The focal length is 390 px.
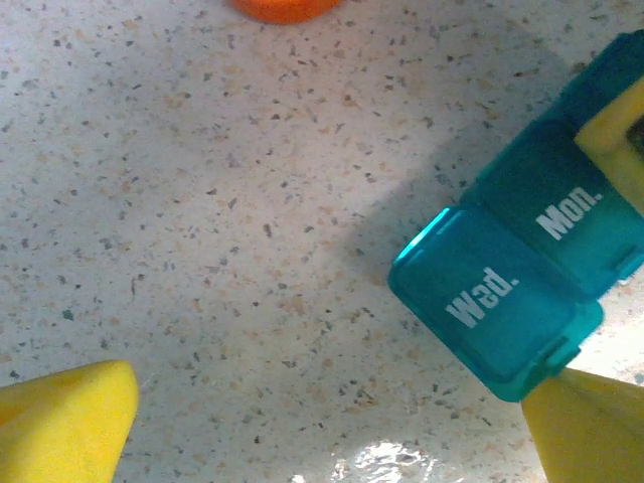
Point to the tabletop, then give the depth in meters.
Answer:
(201, 252), 0.125 meters

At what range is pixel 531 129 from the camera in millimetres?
95

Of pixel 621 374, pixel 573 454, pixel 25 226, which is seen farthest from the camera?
pixel 25 226

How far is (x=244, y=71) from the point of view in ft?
0.410

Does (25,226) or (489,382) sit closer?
(489,382)

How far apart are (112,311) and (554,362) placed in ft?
0.420

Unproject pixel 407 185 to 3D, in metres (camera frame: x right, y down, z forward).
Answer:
(0.026, -0.017, 0.118)

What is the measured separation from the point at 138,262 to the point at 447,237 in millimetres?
96

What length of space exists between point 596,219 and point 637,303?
4.0 cm

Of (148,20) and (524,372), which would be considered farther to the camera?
(148,20)

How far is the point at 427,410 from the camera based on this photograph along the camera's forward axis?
116 mm

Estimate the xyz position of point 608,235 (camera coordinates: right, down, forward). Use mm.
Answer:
(66, -1, 90)

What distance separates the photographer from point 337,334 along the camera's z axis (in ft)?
0.392

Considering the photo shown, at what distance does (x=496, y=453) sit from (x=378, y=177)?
8.8 cm

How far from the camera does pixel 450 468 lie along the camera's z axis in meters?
0.115

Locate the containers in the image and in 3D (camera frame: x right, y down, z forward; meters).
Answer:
[493,302], at (0.040, 0.014, 0.091)

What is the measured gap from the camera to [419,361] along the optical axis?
116mm

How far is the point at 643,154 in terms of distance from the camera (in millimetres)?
74

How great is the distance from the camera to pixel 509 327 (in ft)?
0.297
